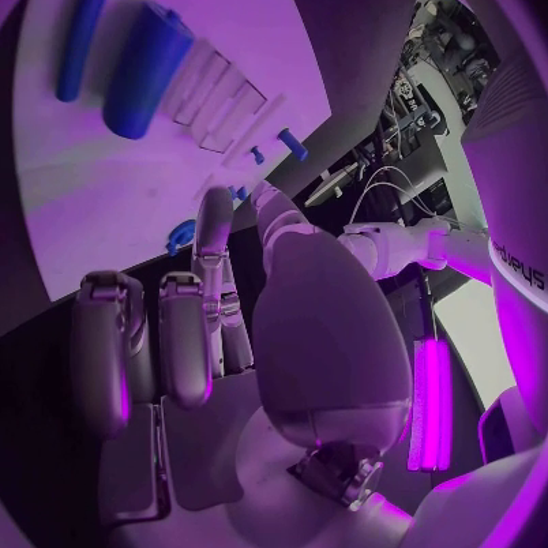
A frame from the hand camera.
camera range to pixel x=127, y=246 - 8.6 in
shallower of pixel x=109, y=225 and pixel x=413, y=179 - pixel x=109, y=225
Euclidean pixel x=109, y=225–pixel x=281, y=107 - 9.2 in
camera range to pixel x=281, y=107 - 7.2 in
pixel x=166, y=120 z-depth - 4.4 in
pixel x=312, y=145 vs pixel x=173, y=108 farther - pixel x=312, y=145
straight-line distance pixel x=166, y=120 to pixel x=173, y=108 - 0.6 in
